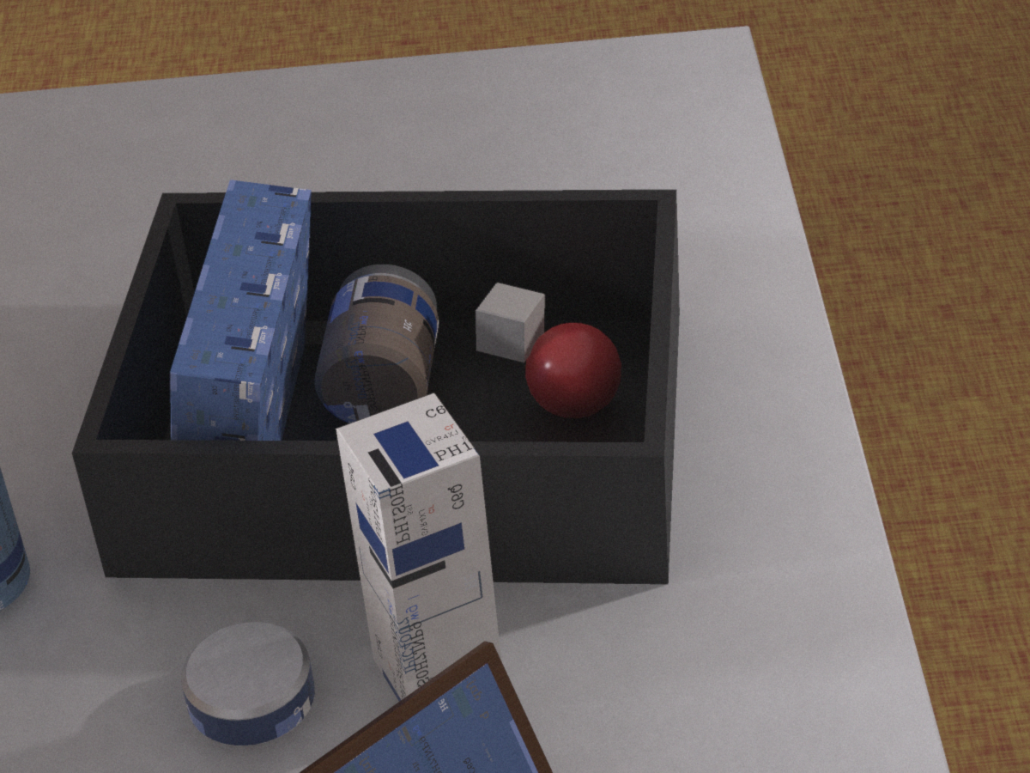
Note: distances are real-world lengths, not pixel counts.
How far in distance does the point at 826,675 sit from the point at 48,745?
0.514 meters

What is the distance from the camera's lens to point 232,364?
58.29 inches

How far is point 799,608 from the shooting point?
1489mm

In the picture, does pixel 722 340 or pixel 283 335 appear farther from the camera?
pixel 722 340

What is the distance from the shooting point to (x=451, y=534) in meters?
1.345

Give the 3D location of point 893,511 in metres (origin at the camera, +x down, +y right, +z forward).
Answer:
(0.160, 0.483, 2.798)

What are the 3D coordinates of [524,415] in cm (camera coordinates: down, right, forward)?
(2.2, 0.7, 165.5)

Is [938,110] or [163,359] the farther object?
[938,110]

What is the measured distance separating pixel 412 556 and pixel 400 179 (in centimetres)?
63.5

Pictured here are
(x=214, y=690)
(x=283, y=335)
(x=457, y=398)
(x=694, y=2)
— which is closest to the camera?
(x=214, y=690)

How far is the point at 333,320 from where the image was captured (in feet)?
5.397

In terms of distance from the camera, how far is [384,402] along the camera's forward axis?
162.9cm

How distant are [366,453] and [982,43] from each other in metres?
2.522

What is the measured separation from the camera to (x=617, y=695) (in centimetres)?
144.1

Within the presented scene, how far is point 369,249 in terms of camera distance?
1.708m

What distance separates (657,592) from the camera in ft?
4.954

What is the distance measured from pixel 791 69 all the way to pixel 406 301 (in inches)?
81.53
